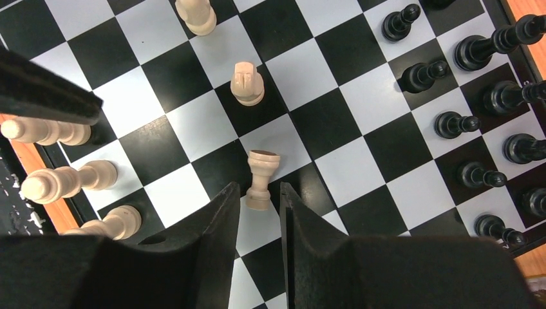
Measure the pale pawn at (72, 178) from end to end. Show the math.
True size ≈ 4.7 cm
Edges: (21, 192), (115, 168)
Size in pixels = √((115 − 21)² + (192 − 168)²) = 97 px
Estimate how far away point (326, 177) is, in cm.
16.1
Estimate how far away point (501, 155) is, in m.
0.161
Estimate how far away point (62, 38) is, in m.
0.158
